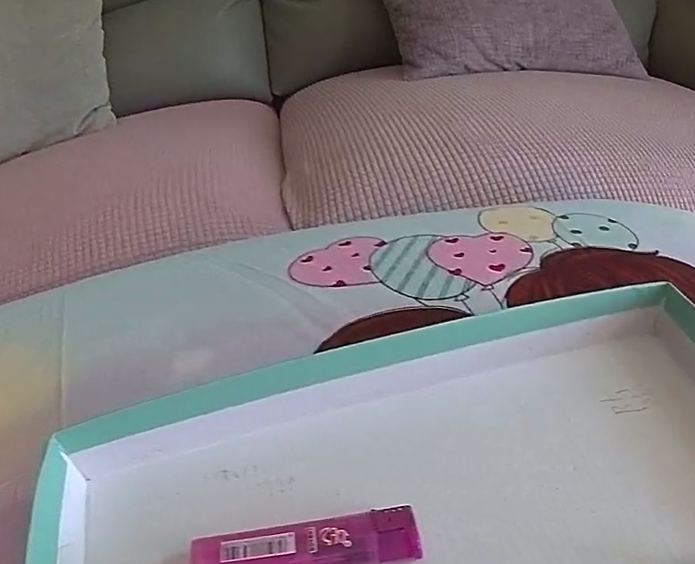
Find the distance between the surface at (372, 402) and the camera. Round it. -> That's 9 inches.
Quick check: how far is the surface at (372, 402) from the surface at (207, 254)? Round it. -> Close to 8 inches.
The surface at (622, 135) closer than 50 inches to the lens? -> Yes.
